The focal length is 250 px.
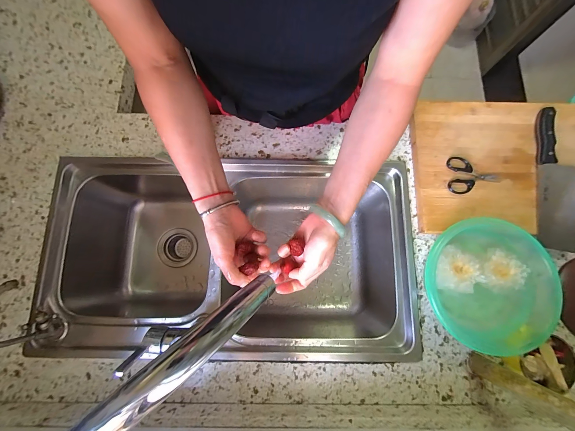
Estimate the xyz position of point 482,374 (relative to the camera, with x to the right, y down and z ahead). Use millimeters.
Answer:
(336, 274, 429)

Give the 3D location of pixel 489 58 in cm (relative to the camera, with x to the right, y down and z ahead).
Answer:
(114.6, -88.8, 140.6)

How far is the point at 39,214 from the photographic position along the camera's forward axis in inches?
20.28

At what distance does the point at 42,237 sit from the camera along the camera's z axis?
51.1 centimetres

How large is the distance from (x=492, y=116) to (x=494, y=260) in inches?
12.30

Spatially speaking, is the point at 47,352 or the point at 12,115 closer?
the point at 47,352

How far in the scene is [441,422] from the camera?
415 mm

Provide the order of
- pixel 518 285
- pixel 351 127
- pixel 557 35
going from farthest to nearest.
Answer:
pixel 557 35 > pixel 518 285 > pixel 351 127

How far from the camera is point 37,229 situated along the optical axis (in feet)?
1.682

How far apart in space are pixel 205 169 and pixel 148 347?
0.301 meters

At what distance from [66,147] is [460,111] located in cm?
86.7

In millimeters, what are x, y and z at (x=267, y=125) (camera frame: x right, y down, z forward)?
(-38, -175, 480)

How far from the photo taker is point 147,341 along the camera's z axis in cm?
40.1

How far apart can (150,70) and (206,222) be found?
20.0 centimetres

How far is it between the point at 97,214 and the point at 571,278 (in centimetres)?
102.4

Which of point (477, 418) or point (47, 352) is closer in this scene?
point (477, 418)

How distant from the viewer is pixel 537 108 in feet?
1.747

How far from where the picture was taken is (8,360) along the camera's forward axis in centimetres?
46.2

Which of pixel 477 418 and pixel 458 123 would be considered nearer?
pixel 477 418

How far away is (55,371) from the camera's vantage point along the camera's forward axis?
457 mm

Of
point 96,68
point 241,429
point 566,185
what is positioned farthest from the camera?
point 96,68

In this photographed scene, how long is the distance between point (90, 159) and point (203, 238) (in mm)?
317

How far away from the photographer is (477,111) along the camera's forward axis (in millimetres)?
538
